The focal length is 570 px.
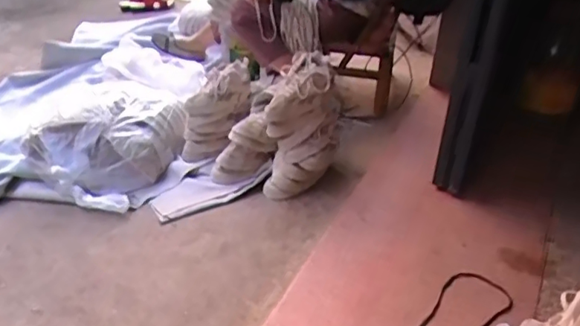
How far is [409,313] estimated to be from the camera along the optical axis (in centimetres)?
122.3

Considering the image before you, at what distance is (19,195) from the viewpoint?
1.52 metres

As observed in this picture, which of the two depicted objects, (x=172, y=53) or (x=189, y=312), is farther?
(x=172, y=53)

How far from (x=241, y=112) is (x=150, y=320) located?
787mm

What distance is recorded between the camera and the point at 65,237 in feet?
4.88

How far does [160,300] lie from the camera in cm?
124.1

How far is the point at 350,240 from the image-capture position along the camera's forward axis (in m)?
1.42

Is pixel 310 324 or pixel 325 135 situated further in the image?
pixel 325 135

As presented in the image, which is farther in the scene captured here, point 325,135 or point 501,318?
point 325,135

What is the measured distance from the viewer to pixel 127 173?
158.7cm

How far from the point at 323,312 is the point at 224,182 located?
21.12 inches

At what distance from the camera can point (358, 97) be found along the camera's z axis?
2311 mm

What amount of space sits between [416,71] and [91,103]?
1169mm

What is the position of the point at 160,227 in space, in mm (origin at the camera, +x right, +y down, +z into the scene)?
(-336, 168, 1479)

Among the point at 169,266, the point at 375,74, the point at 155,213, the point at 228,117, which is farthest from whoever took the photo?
the point at 375,74

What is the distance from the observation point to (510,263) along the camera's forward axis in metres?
1.41

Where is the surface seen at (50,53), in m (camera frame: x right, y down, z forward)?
(-0.935, -0.428, 2.213)

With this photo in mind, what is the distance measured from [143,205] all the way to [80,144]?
0.25m

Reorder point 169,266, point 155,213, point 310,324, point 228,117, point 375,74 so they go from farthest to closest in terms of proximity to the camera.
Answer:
point 375,74
point 228,117
point 155,213
point 169,266
point 310,324

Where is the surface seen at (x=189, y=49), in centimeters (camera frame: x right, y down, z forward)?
(-41.0, -46.5, 232.4)

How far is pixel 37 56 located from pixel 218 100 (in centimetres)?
96.7

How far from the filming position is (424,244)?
4.536 ft

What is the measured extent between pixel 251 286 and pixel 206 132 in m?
0.65
